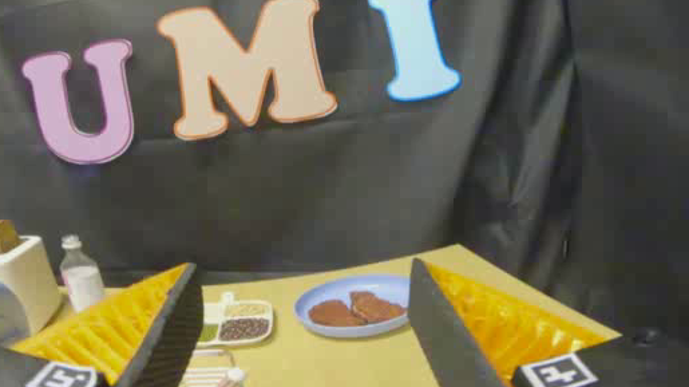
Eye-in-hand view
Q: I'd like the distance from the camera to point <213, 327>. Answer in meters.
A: 0.62 m.
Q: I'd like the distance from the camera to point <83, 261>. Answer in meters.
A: 0.58 m.
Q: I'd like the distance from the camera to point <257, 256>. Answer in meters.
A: 1.00 m.
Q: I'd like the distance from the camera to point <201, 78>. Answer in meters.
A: 0.90 m.
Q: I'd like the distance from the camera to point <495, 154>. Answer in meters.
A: 0.94 m.
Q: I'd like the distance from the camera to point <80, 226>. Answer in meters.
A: 0.94 m.
